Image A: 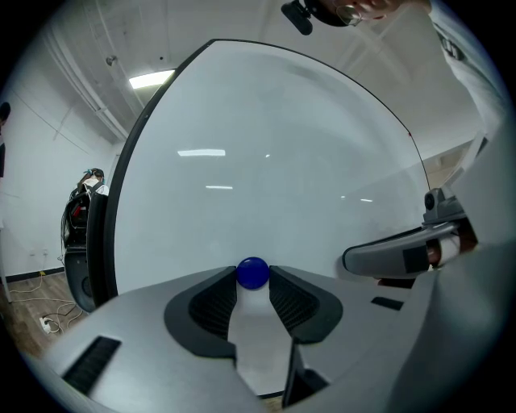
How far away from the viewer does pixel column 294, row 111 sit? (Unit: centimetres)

Roughly 14.9 cm.

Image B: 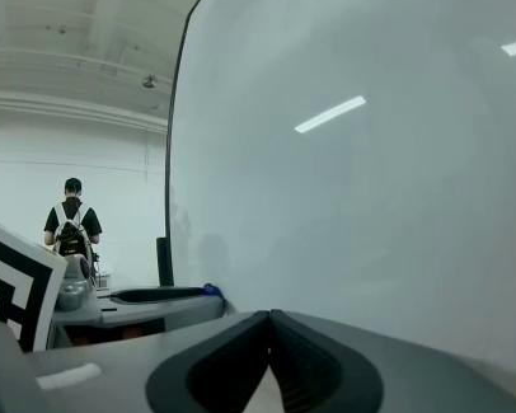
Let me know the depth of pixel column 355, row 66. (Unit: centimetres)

Around 8.0 cm.

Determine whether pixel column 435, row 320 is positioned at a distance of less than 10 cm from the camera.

Yes

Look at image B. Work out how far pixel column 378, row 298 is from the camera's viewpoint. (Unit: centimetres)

I'd estimate 6.9 cm.

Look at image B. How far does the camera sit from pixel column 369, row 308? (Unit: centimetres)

It's roughly 7.2 cm from the lens.

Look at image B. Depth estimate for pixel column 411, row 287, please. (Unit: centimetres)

6.0 cm or so.

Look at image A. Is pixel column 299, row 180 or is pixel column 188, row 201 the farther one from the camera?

I think pixel column 299, row 180.

